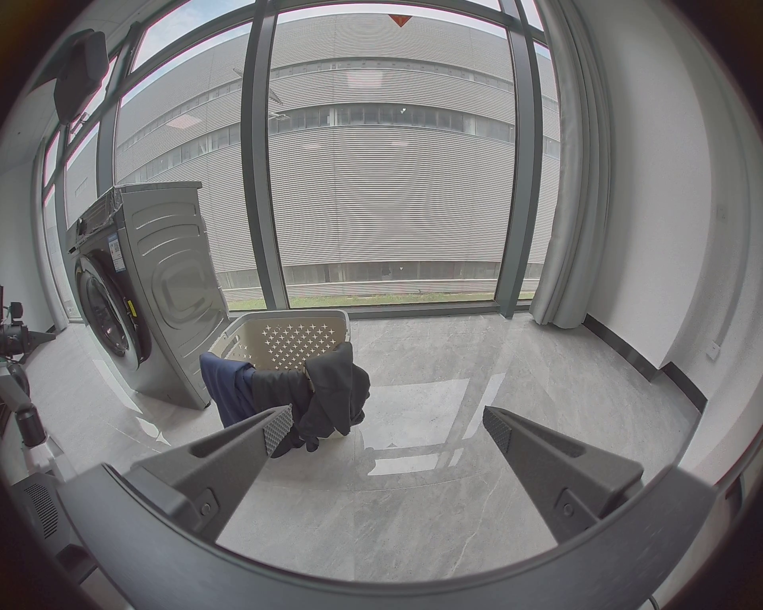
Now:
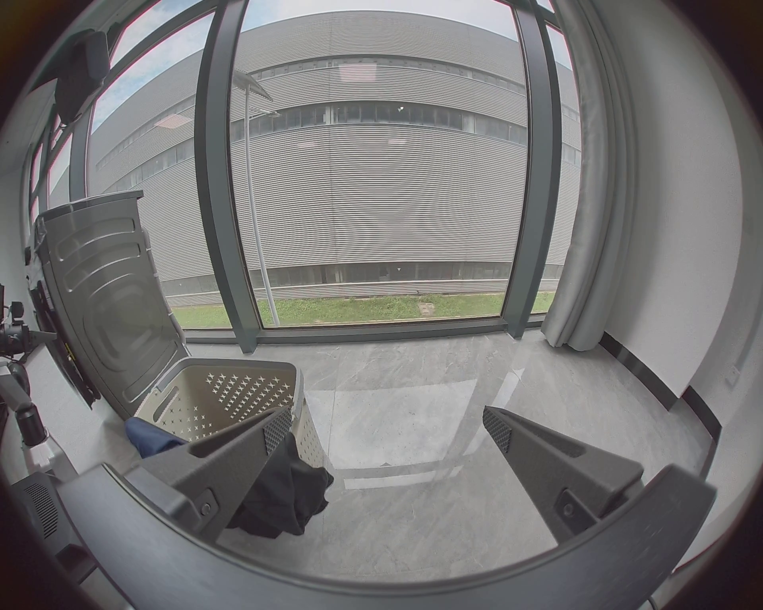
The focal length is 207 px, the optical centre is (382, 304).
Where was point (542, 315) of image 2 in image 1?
[529, 300]
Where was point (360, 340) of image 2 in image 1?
[375, 317]
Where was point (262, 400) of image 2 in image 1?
[308, 347]
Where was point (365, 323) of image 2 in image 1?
[379, 304]
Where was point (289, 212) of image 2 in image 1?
[319, 209]
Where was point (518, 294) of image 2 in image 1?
[507, 281]
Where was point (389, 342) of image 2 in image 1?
[399, 319]
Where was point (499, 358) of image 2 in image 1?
[493, 332]
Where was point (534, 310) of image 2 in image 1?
[521, 296]
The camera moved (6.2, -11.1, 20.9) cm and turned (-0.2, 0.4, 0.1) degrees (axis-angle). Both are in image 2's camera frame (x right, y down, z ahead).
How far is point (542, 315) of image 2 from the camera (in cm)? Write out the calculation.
In image 1: (529, 300)
Lens distortion: too large to triangulate
Estimated depth: about 117.1 cm
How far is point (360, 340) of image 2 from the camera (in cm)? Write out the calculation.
In image 1: (375, 317)
Lens distortion: small
With the camera's turn undone = (375, 317) rotated by (0.2, -0.4, -0.1) degrees = (374, 316)
Parallax in y = 316 - 340 = -24 px
Pixels from centre = 316 - 304 = 12 px
Depth = (focal length * move down - pixels from centre * move ahead) / parallax = (207 * (-11.1) - 12 * 20.9) / (-24) = (-2297.7 - 250.8) / (-24) = -2548.5 / (-24) = 106.2 cm
